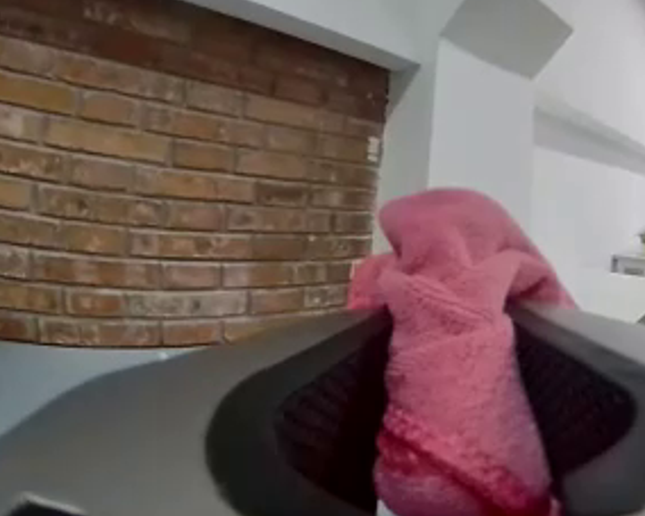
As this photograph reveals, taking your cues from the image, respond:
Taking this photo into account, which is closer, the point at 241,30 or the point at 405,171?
the point at 241,30

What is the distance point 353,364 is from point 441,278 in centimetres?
3.2

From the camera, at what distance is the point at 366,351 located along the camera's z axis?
0.289 feet

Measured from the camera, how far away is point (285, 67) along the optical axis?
676 millimetres

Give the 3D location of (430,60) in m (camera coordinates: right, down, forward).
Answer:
(0.224, -0.431, 0.641)

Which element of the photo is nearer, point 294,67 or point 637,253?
point 294,67

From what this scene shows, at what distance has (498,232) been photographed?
0.096m

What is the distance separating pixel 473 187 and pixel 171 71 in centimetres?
69.6

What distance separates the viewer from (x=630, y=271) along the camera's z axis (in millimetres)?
1578

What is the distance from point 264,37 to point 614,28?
1.880 metres

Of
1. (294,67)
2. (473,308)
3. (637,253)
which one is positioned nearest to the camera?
(473,308)

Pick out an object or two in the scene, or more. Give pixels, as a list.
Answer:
- cloth (457, 394)

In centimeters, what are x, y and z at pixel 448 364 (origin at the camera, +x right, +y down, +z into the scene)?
(2.7, 2.6, 7.8)

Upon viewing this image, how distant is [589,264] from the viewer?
1.499 meters

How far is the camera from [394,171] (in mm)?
788

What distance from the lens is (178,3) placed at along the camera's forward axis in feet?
1.814

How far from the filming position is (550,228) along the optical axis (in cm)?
126.4

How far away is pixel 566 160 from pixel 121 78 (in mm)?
1641
